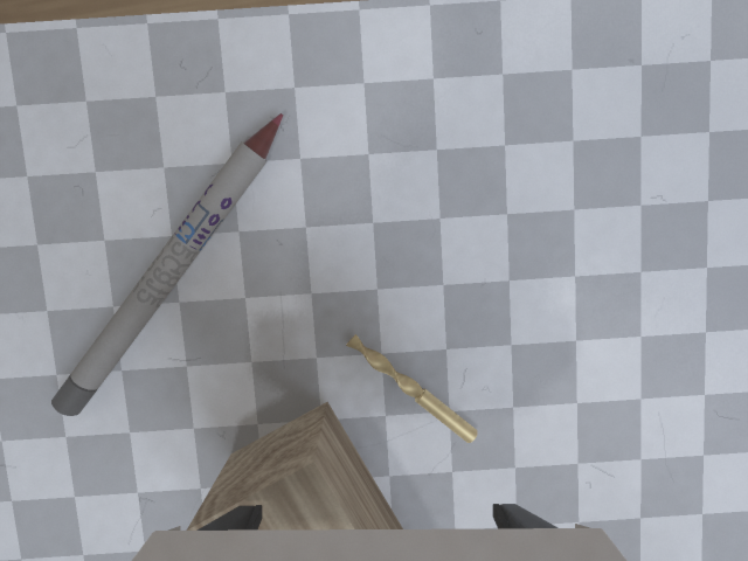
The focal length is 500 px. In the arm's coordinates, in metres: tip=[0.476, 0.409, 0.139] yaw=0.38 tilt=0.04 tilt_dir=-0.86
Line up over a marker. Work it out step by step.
Marker: at (166, 270)
Going straight down, the gripper lands at: (375, 429)
Gap right in the picture ≈ -0.078 m
Gap up in the picture ≈ 0.068 m
Picture right, in the arm's axes = (cos(yaw), sin(yaw)) = (cos(0.38), sin(0.38)) = (0.929, 0.371)
Picture up, in the arm's axes = (-sin(yaw), cos(yaw)) = (-0.371, 0.929)
Move = gap right × picture right + gap up × picture up = -0.078 × (0.929, 0.371) + 0.068 × (-0.371, 0.929) = (-0.098, 0.034) m
Target = tip + move = (0.476, 0.409) + (-0.098, 0.034) = (0.378, 0.443) m
Length of the move = √((-0.098)² + 0.034²) = 0.104 m
Lined up already (within 0.02 m)? 0.104 ≥ 0.02, so no
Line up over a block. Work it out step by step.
Block: at (300, 480)
Going straight down, the gripper lands at: (375, 429)
Gap right in the picture ≈ -0.023 m
Gap up in the picture ≈ 0.006 m (as if seen from straight overhead; perspective puts the point's pixel below the landing spot)
Picture right, in the arm's axes = (cos(yaw), sin(yaw)) = (cos(0.38), sin(0.38)) = (0.929, 0.371)
Picture up, in the arm's axes = (-sin(yaw), cos(yaw)) = (-0.371, 0.929)
Move = gap right × picture right + gap up × picture up = -0.023 × (0.929, 0.371) + 0.006 × (-0.371, 0.929) = (-0.024, -0.003) m
Target = tip + move = (0.476, 0.409) + (-0.024, -0.003) = (0.452, 0.406) m
Length of the move = √((-0.024)² + (-0.003)²) = 0.024 m
Lined up already (within 0.02 m)? 0.024 ≥ 0.02, so no
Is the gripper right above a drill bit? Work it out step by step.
Drill bit: at (417, 393)
Going straight down, the gripper lands at: (375, 429)
Gap right in the picture ≈ 0.017 m
Gap up in the picture ≈ 0.017 m
Picture right, in the arm's axes = (cos(yaw), sin(yaw)) = (cos(0.38), sin(0.38)) = (0.929, 0.371)
Picture up, in the arm's axes = (-sin(yaw), cos(yaw)) = (-0.371, 0.929)
Move = gap right × picture right + gap up × picture up = 0.017 × (0.929, 0.371) + 0.017 × (-0.371, 0.929) = (0.009, 0.022) m
Target = tip + move = (0.476, 0.409) + (0.009, 0.022) = (0.485, 0.431) m
Length of the move = √(0.009² + 0.022²) = 0.024 m
Lined up (within 0.02 m)? 0.024 ≥ 0.02, so no
